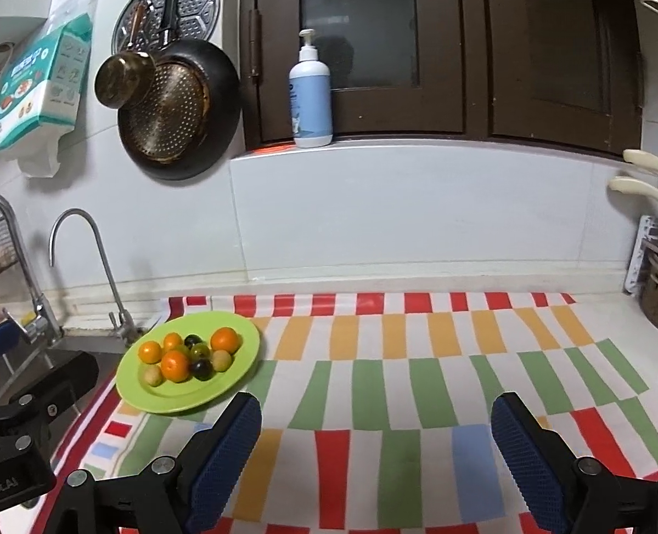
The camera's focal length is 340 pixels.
### Along the viewing direction, how far away is the green plate seen at 240,362, in centimetres?
40.7 cm

### In this photo, does the striped cloth seen at 426,390 lie less than 20 cm from the point the shot was taken from? (Y/N)
N

### What's the 3D distance the green plate seen at 240,362 to the striped cloth seen at 426,390, in centimetres?
23.0 cm

### How far into the scene is the point at 532,97, counting from the camera, in centimetres?
45.0 cm

### Depth to the point at 381,424, please. Report lengths in centimetres.
31.1 cm

